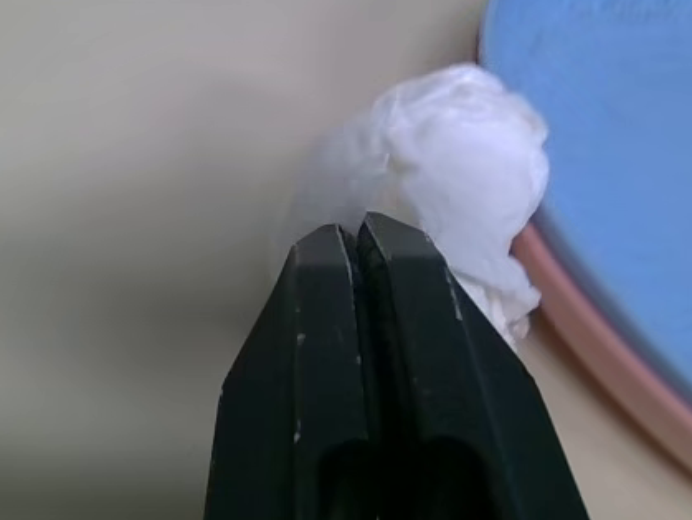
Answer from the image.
- How far is the point at 435,203 to the point at 530,289? I need it in m. A rough figure will do. Reply in plain English.
- ~0.02 m
- Distance of the white paper wad located at 458,180 from the lens? I need it in m. A rough figure will do. Reply in plain English.
- Roughly 0.11 m.
- Which one is farther, camera-wise: the point at 592,27 or the point at 329,198? Reply in plain English.
- My answer is the point at 592,27.
- Not the pixel distance, the real one: how far is the point at 177,251 from the white paper wad located at 458,180? I need it in m. A rough figure will do. Reply in plain English.
- About 0.06 m, straight-line.
- The point at 530,289 closer than 0.2 m to the lens? (Y/N)
- Y
